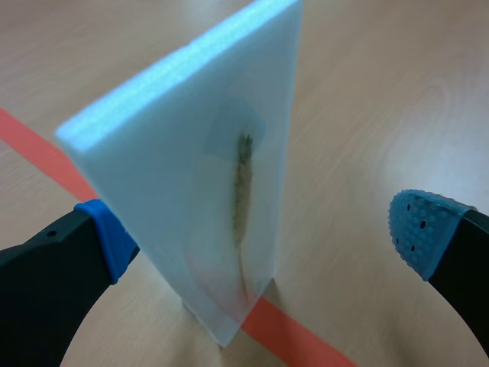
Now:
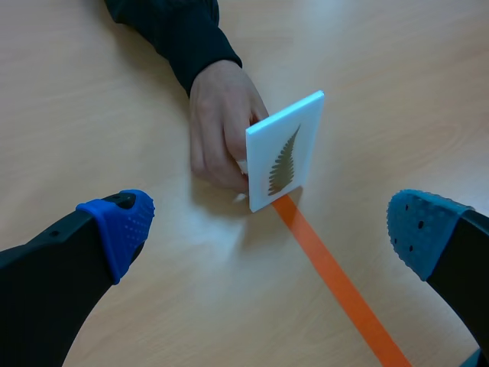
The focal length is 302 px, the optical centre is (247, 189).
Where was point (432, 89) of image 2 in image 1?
[396, 52]
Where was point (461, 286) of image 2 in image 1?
on the gripper
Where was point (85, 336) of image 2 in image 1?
out of view
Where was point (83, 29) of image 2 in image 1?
out of view
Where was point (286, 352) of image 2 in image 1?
out of view
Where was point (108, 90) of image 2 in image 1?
out of view
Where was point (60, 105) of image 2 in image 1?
out of view
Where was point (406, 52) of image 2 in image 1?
[339, 18]
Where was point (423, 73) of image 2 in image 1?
[374, 36]
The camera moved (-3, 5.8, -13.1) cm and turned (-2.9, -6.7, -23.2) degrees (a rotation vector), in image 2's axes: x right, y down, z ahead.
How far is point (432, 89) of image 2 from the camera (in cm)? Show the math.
Same point in image 1: (396, 52)
Lens distortion: small
With the camera's turn undone = (396, 52) rotated by (2.9, 6.7, 23.2) degrees = (497, 107)
Disparity in x = 497 - 432 = 65 px
Pixels from centre = 497 - 247 = 250 px
Depth = (focal length * move right - pixels from centre * move ahead) / disparity = (302 * (-3) - 250 * (-13.1)) / 65 = (-906 - (-3275)) / 65 = 2369 / 65 = 36.4 cm
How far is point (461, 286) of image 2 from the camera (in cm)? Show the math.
Same point in image 1: it moves with the camera, so can't triangulate
Estimated depth ≈ 8.0 cm
